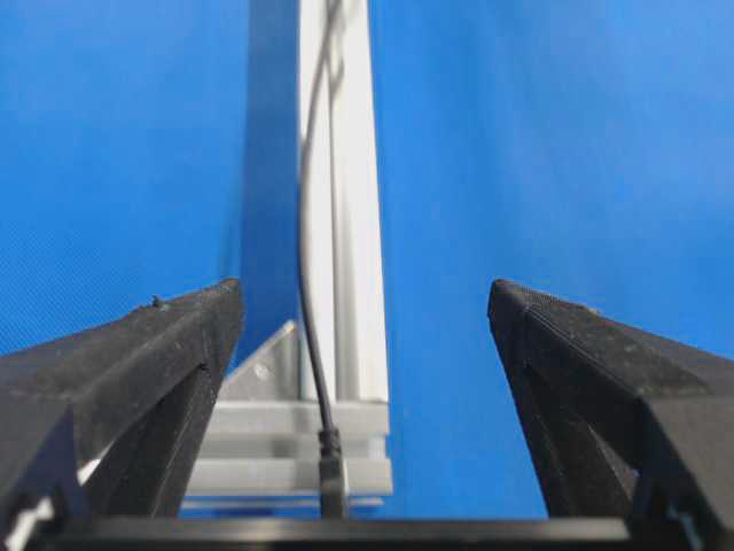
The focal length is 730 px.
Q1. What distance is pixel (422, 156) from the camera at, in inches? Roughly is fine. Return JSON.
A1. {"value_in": 13}

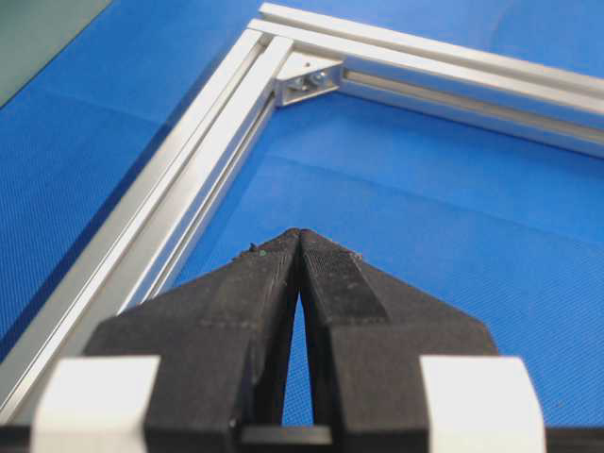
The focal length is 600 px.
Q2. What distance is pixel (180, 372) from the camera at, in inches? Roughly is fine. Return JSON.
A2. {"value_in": 3}

